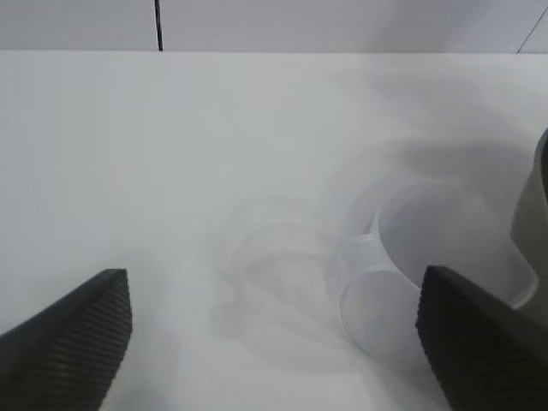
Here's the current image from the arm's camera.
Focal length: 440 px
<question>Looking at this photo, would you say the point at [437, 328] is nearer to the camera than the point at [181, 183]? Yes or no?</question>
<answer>yes</answer>
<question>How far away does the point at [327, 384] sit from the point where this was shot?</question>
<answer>22.7 cm</answer>
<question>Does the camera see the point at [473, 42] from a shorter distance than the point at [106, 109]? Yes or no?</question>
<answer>no</answer>
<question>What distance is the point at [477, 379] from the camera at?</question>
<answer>9.4 cm</answer>
